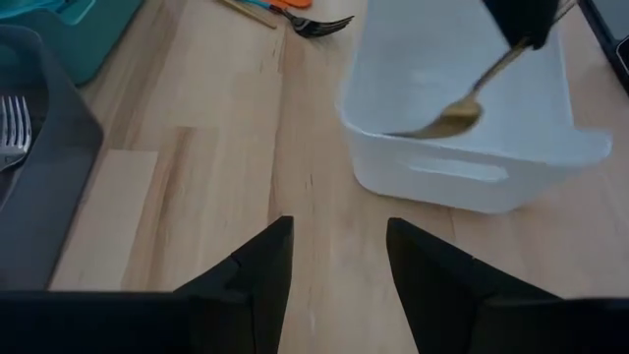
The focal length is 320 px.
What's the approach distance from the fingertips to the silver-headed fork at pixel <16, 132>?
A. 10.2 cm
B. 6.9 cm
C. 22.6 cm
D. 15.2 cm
D

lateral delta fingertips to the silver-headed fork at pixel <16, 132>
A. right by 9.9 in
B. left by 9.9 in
B

